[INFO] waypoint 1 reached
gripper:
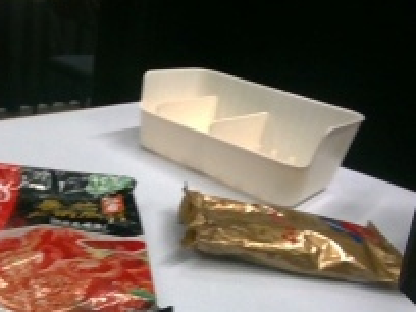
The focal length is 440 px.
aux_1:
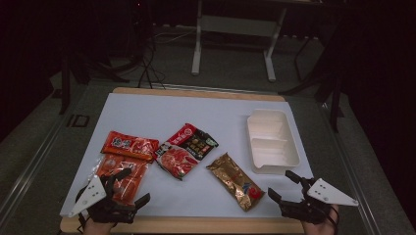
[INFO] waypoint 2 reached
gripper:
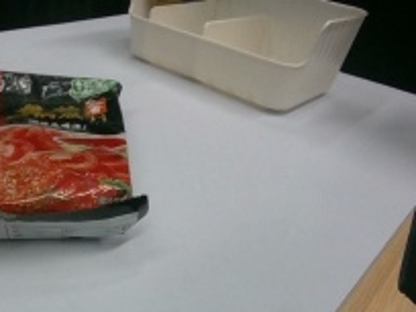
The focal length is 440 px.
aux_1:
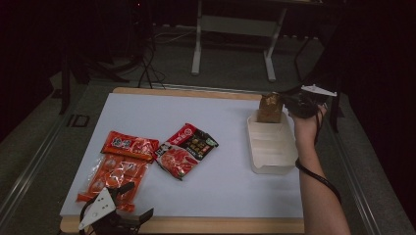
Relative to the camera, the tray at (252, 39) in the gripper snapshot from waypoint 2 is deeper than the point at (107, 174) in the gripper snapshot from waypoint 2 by 0.304 m.
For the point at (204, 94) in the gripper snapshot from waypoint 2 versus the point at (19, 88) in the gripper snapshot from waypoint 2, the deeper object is the point at (204, 94) in the gripper snapshot from waypoint 2.
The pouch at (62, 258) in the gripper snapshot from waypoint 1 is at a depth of 0.245 m.
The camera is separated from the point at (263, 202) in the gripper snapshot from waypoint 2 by 0.315 m.
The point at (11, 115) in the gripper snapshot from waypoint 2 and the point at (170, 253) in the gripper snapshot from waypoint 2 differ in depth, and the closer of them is the point at (170, 253) in the gripper snapshot from waypoint 2.
